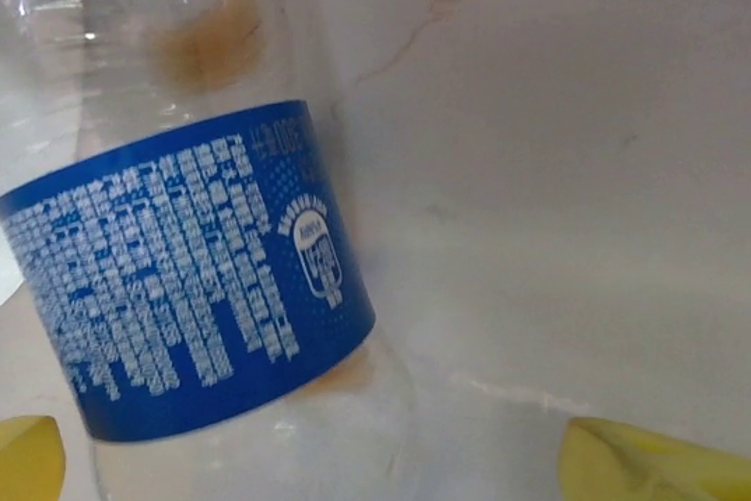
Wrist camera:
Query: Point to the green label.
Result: can't see any green label
Query: Give the pixel coordinates of the blue label.
Result: (186, 321)
